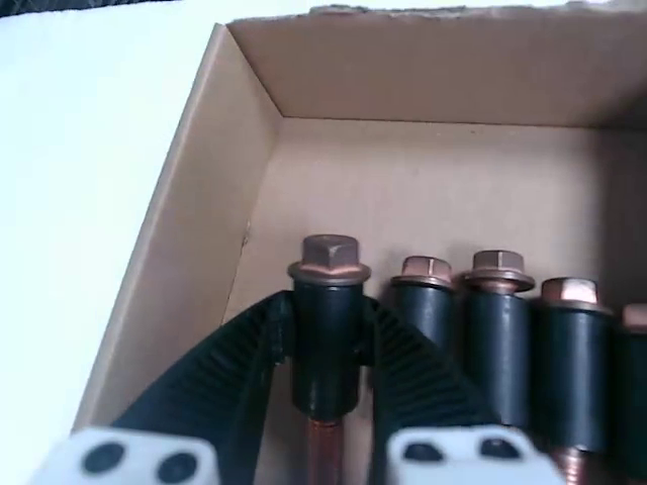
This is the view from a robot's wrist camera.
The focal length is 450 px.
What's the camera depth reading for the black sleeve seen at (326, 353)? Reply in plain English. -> As far as I can tell, the black sleeve seen at (326, 353) is 12 centimetres from the camera.
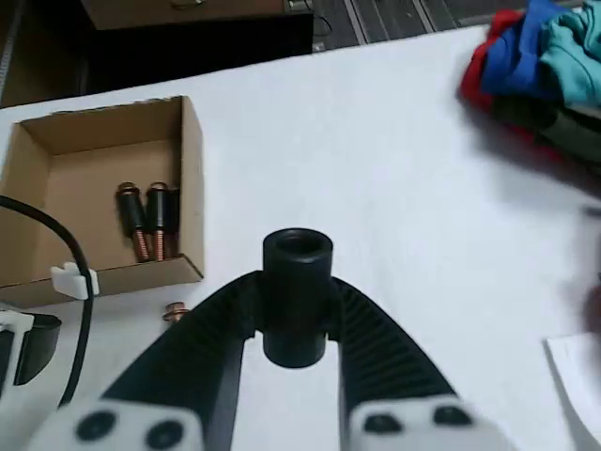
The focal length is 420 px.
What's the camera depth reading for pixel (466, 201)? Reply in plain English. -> As far as I can tell, pixel (466, 201) is 36 centimetres from the camera.
